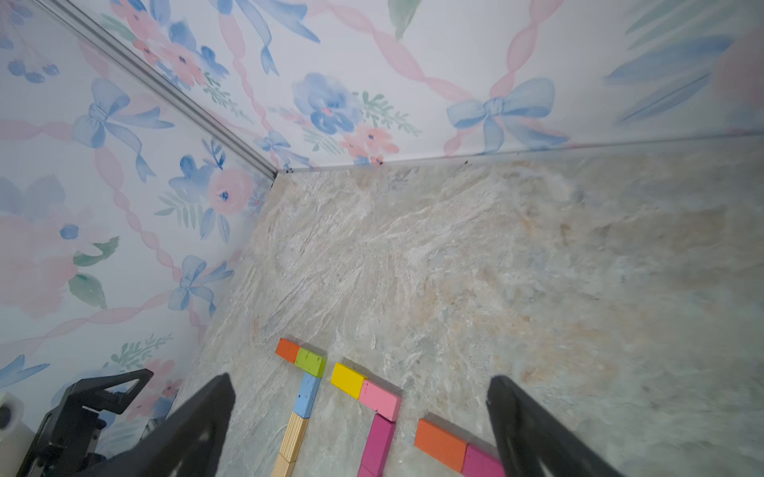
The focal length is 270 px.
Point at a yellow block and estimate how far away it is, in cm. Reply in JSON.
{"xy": [348, 380], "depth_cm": 41.8}
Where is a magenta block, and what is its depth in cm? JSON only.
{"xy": [383, 428], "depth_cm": 36.4}
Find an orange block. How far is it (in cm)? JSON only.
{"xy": [436, 441], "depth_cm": 32.6}
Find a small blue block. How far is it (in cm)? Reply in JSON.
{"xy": [308, 388], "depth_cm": 45.2}
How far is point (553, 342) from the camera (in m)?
0.313
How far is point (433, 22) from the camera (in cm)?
32.2
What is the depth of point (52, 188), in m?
0.531
